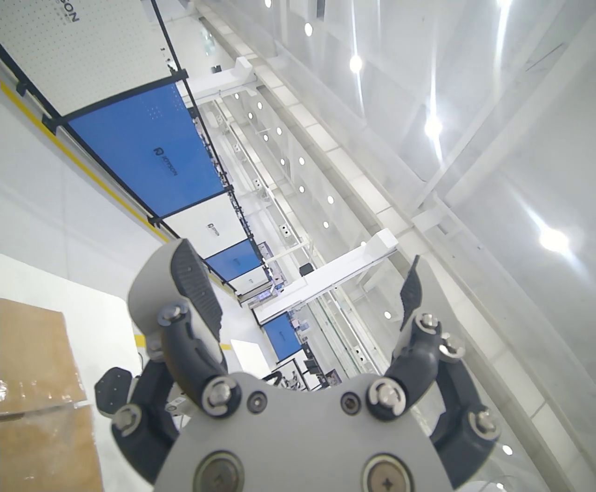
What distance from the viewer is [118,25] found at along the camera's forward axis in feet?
4.430

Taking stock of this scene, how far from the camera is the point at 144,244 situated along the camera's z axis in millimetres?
2387

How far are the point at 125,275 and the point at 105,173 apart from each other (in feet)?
3.784

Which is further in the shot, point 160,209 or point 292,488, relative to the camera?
point 160,209

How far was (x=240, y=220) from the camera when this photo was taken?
369.7 centimetres

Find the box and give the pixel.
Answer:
(32,354)

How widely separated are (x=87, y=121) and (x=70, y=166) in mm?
394

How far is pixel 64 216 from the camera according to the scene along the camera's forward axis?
1409 millimetres

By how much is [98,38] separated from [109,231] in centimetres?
142.1

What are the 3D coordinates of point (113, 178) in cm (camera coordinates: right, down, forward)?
(-201.9, -71.7, 225.9)

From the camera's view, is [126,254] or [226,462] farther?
[126,254]

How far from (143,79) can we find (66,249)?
141.3 centimetres

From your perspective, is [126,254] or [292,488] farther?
[126,254]

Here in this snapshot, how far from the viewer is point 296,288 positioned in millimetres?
6867

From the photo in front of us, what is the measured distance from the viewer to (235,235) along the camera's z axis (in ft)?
13.166

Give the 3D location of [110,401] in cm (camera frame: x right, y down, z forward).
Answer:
(-22.0, 17.6, 23.5)

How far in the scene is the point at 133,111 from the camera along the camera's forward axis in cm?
181.1

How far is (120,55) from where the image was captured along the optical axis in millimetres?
1483
